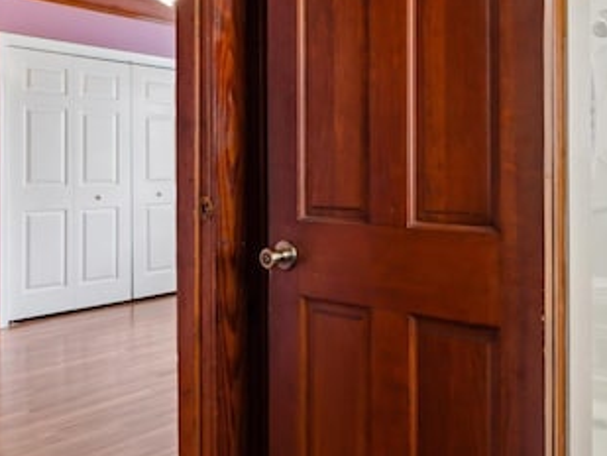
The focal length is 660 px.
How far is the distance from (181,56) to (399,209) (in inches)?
28.0

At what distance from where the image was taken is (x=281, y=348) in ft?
5.25

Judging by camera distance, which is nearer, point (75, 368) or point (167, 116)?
point (75, 368)

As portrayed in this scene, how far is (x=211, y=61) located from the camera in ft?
5.28

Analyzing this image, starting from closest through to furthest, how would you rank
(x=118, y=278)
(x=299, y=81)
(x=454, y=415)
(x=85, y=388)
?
(x=454, y=415)
(x=299, y=81)
(x=85, y=388)
(x=118, y=278)

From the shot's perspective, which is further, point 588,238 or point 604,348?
point 604,348

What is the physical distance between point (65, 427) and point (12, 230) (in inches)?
98.5

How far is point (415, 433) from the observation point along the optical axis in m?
1.33

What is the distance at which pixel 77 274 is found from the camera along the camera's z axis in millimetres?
5551

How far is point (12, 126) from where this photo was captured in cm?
513

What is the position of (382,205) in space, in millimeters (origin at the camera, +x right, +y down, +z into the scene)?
(164, -47, 1346)

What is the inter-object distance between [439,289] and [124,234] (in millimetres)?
4857

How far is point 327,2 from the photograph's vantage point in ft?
4.72

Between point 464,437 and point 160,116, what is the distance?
512 cm

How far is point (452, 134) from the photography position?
1.21m

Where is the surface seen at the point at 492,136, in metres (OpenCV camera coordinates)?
(0.34, -0.16, 1.15)

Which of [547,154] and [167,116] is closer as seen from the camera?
[547,154]

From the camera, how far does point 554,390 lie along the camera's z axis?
112 centimetres

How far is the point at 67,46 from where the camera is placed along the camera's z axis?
531 cm

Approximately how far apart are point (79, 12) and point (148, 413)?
3542 mm

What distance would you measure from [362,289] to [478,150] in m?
0.41

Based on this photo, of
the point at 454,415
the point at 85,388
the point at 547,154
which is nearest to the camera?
the point at 547,154

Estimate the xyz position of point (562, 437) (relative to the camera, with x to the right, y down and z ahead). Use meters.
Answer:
(0.47, 0.38, 1.16)
